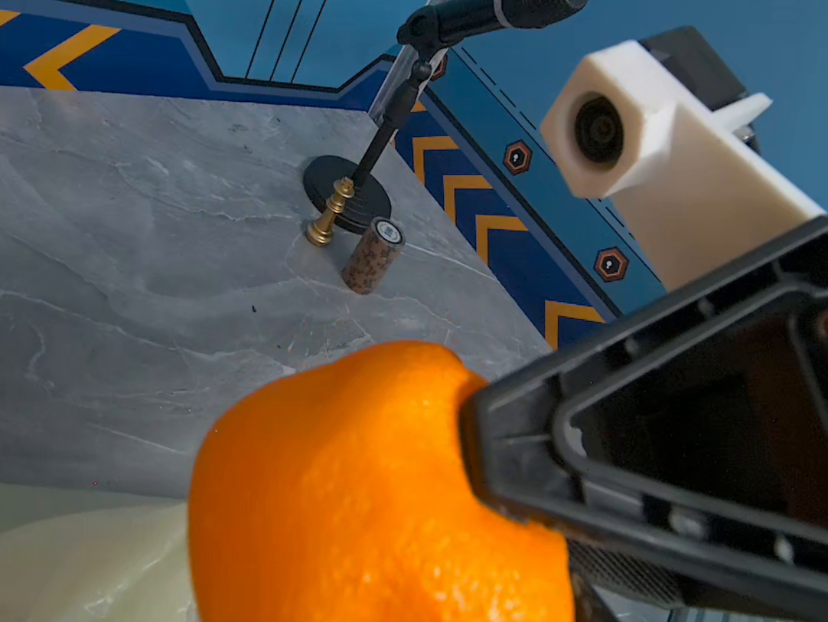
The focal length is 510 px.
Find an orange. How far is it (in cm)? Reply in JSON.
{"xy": [386, 607], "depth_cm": 6.5}
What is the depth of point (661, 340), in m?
0.095
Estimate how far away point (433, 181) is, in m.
0.855
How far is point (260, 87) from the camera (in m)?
0.673
